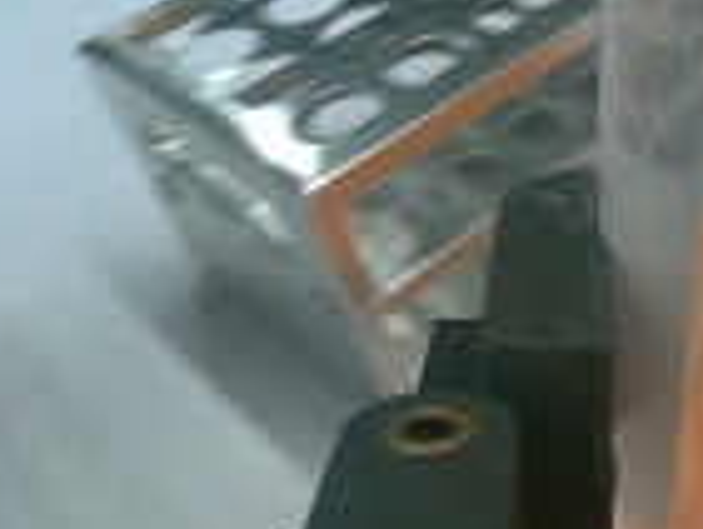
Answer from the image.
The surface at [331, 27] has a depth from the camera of 242 mm.
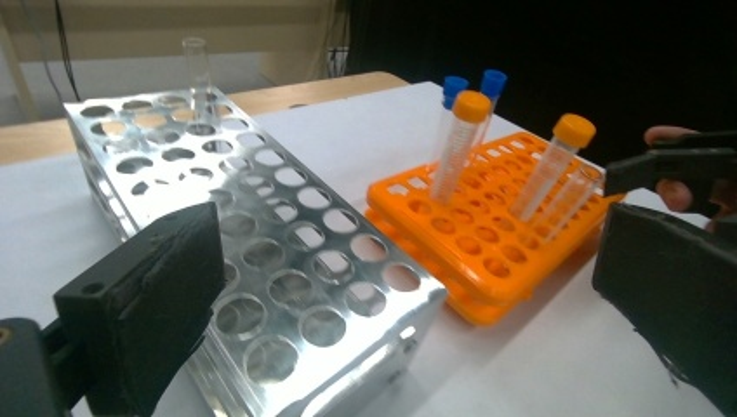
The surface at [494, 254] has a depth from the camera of 246 mm.
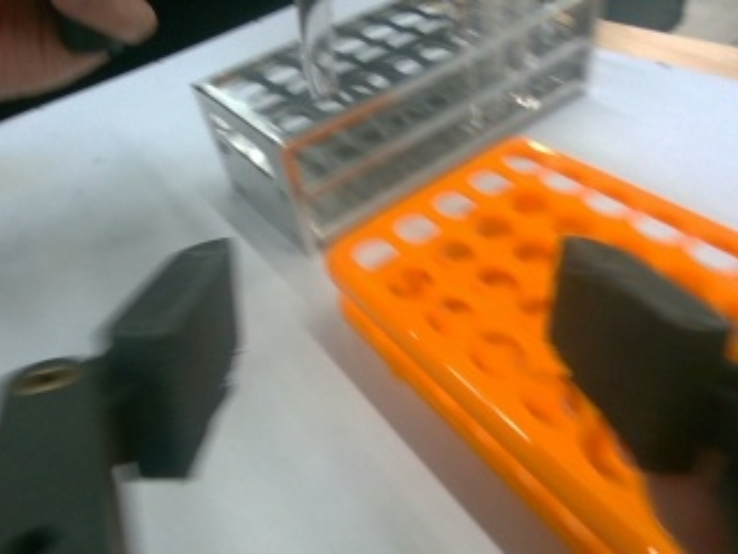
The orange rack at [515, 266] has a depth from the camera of 192 mm.
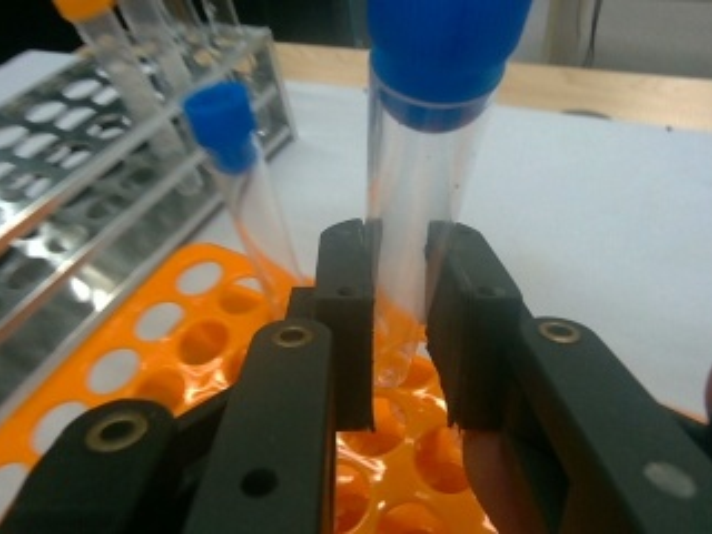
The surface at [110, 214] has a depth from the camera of 229 mm.
